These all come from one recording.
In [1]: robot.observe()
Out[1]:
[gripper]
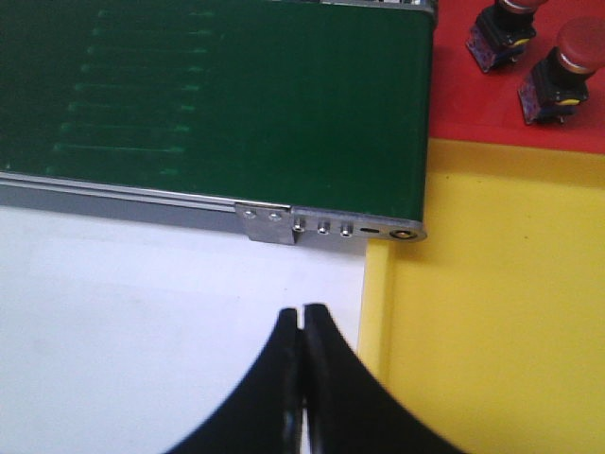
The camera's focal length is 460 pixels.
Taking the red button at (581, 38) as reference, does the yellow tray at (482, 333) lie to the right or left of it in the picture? left
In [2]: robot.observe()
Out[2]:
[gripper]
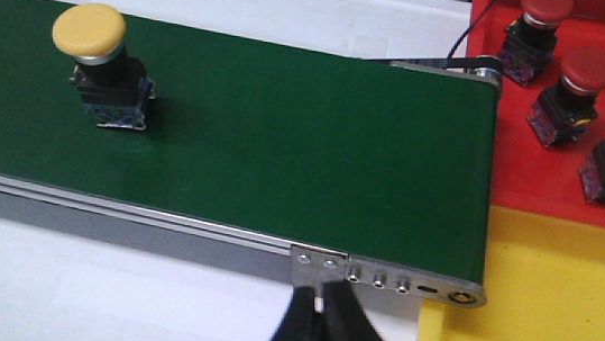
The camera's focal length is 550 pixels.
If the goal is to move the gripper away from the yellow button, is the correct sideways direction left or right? right
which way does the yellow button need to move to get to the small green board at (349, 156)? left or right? right
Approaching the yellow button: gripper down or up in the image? up
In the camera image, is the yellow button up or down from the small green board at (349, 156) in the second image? up
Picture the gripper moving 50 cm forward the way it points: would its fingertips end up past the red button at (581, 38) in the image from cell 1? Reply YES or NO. YES
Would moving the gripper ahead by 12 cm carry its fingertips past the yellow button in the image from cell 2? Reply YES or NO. NO
